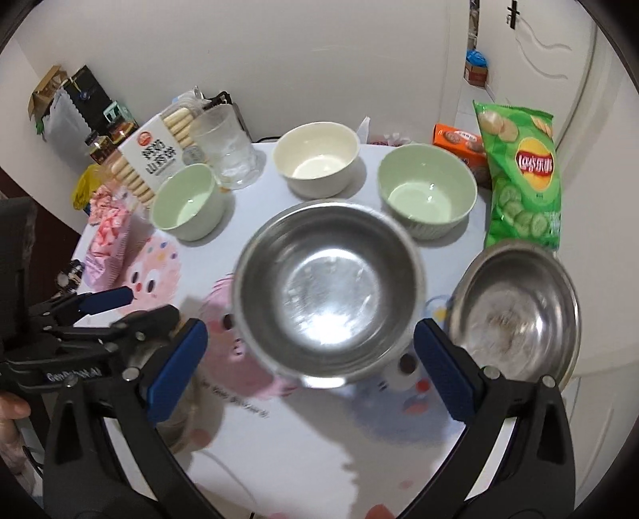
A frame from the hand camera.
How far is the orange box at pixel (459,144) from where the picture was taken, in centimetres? 25.3 centimetres or so.
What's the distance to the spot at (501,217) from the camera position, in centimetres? I'd estimate 20.7 centimetres.
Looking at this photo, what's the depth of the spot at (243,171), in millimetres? Close to 347 millimetres.
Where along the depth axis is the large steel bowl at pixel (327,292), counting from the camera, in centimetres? Maybe 26.7 centimetres.
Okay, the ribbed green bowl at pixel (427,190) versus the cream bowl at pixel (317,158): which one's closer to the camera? Looks like the ribbed green bowl.
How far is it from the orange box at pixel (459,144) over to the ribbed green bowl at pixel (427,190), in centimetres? Somewhere around 7.9 centimetres.
